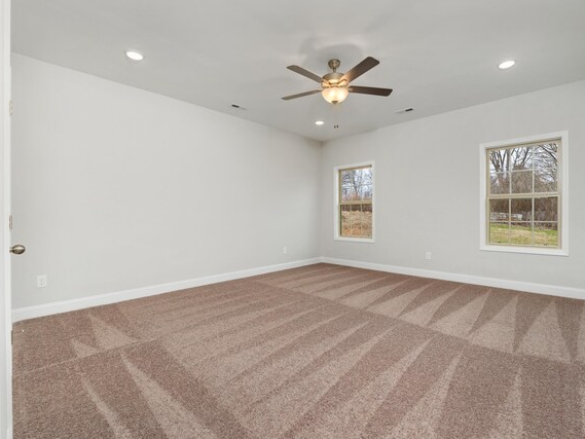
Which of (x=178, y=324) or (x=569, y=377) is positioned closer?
(x=569, y=377)

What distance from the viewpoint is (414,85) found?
351 cm

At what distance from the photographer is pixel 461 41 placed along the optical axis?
2605 mm

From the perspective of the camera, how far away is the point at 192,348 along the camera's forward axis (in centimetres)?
227

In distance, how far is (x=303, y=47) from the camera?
2730 millimetres

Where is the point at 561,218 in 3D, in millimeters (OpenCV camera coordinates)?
(3483, -14, 3497)

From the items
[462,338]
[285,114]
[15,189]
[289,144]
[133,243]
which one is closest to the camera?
[462,338]

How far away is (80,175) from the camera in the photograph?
3.25 meters

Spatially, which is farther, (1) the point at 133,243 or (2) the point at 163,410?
(1) the point at 133,243

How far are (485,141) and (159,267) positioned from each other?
16.4 feet

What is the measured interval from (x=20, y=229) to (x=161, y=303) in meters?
1.57

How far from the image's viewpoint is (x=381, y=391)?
166 cm

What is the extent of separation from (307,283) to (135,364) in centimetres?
268

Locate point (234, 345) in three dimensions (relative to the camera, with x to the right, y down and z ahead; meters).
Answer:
(-0.47, 1.03, 2.29)

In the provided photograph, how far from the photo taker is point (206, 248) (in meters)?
4.33

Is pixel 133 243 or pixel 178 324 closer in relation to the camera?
pixel 178 324

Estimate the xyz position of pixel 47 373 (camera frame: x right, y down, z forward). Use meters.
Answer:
(-1.65, 1.04, 1.95)

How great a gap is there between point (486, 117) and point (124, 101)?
4956 mm

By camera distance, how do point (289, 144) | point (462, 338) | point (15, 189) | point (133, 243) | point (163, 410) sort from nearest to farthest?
point (163, 410)
point (462, 338)
point (15, 189)
point (133, 243)
point (289, 144)

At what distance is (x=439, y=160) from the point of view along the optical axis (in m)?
4.48

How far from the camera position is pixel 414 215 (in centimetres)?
479

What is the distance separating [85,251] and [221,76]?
2.57 metres

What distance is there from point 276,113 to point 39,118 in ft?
9.50
